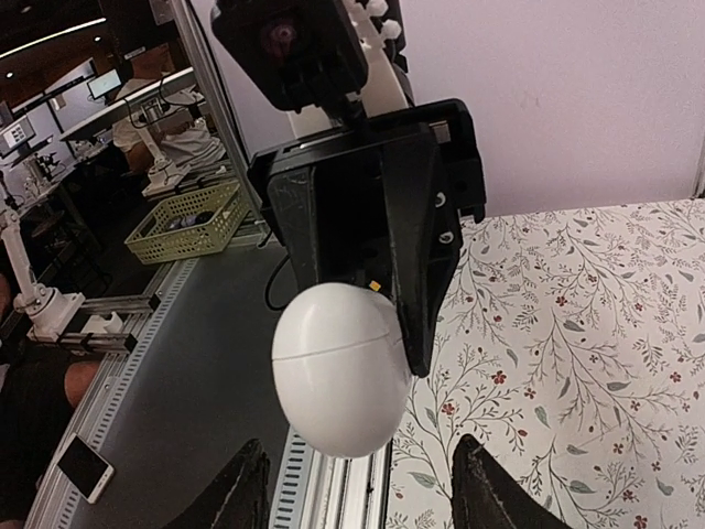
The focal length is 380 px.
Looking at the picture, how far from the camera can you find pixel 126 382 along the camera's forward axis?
0.571 metres

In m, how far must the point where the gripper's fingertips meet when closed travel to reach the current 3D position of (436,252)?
0.087

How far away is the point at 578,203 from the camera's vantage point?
2.292 ft

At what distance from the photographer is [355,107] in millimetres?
143

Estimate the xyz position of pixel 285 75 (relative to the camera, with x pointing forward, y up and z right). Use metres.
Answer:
(0.106, 0.058, -0.021)

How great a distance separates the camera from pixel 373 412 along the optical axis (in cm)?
6.9

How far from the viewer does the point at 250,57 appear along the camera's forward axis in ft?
0.319

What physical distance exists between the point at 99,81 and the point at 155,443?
163.29 inches

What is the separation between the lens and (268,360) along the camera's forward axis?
1.793 ft

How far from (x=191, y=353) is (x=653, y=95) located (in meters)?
0.993

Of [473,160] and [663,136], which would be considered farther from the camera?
[663,136]

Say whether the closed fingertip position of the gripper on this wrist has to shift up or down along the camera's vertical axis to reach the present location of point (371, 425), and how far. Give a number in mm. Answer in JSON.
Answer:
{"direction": "up", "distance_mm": 20}

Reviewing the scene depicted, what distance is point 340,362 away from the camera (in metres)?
0.066

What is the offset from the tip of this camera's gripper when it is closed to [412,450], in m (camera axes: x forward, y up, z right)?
(0.299, -0.164, 0.066)

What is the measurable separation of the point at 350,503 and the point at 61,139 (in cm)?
91.0

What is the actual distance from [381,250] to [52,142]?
13.192ft

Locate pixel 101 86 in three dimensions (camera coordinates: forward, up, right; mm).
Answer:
(3076, 1868, -2682)

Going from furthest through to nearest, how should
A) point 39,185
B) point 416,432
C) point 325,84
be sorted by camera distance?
1. point 39,185
2. point 416,432
3. point 325,84

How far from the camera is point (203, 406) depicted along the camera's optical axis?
0.503 meters

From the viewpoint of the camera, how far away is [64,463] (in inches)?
17.32

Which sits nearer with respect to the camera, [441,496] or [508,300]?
[441,496]

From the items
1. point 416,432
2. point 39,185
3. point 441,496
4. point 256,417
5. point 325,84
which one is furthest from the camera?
point 39,185

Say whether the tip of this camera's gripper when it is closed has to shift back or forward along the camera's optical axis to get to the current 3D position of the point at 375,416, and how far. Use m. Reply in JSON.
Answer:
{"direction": "back", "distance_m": 0.024}

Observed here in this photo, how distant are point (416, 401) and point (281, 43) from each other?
1.413 ft

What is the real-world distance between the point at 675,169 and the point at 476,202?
0.804 meters

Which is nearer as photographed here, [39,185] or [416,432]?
[416,432]

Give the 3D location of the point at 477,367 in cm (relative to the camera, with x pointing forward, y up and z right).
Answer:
(45.5, -13.6, 16.0)
